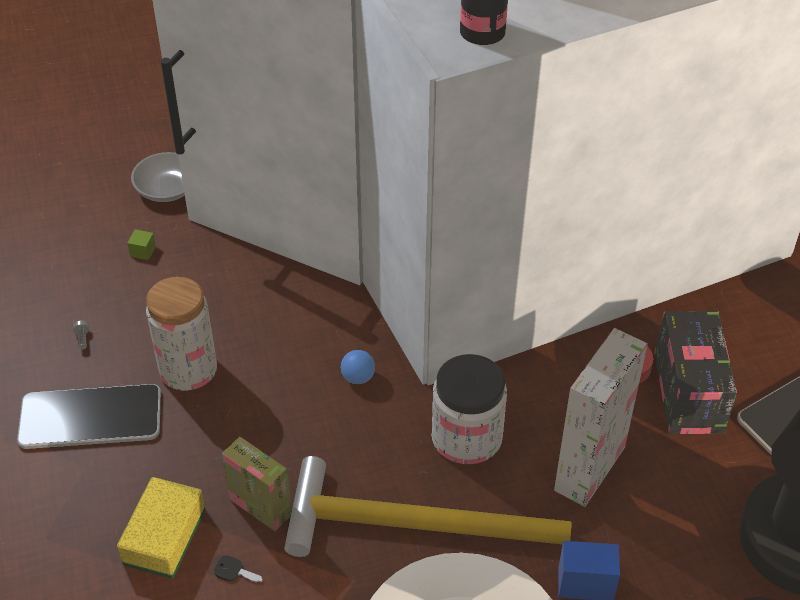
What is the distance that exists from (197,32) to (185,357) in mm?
362

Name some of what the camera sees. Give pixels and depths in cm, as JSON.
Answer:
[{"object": "jar", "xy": [181, 333], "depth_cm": 146.1}, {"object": "key", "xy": [233, 570], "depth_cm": 138.2}]

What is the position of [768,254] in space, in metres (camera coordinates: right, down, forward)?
(0.461, -0.057, 1.662)

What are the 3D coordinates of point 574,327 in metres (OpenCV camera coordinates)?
(0.209, 0.033, 1.592)

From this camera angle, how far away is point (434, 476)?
1.464 meters

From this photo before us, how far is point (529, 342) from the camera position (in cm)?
157.4

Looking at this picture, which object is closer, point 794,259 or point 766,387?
point 766,387

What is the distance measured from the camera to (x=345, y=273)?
1.646 m

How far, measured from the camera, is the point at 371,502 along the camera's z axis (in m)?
1.413

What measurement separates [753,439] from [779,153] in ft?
1.074

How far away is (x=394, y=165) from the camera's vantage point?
1.389 m

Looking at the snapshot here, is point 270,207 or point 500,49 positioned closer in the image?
point 500,49

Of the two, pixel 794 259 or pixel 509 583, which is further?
pixel 794 259

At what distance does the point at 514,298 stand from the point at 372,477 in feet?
0.841

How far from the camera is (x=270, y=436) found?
1.500 m

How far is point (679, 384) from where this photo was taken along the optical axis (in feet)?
4.767

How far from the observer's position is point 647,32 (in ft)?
4.213

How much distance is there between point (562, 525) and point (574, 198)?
34.6cm
